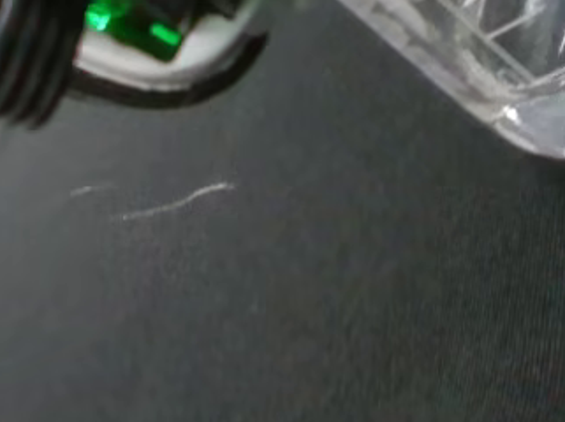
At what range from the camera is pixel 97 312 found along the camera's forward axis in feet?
0.881

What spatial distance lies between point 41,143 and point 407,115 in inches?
10.01

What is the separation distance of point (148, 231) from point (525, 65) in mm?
148

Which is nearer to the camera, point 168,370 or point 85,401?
point 168,370

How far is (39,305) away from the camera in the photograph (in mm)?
309

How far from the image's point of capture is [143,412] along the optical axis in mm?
214

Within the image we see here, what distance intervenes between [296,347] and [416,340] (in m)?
0.030

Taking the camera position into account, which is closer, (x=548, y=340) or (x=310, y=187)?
(x=548, y=340)

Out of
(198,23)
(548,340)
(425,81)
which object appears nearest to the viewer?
(198,23)

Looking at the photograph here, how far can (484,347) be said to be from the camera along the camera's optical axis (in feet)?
0.471

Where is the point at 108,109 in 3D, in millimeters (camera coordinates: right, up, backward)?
(-60, 35, -368)

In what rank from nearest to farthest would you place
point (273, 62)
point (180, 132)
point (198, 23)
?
point (198, 23) < point (273, 62) < point (180, 132)

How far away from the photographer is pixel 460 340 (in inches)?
5.85

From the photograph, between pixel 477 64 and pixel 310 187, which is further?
pixel 310 187

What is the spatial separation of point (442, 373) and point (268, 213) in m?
0.080

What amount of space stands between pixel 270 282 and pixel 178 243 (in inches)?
2.07

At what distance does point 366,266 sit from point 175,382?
0.054 metres

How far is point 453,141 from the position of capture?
0.588 feet

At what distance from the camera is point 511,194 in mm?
159

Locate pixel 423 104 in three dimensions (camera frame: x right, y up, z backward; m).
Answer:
(0.025, 0.019, -0.194)

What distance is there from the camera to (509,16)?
0.446ft

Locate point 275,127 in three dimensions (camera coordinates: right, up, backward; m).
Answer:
(-0.002, 0.019, -0.243)

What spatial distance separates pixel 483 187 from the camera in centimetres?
16.5
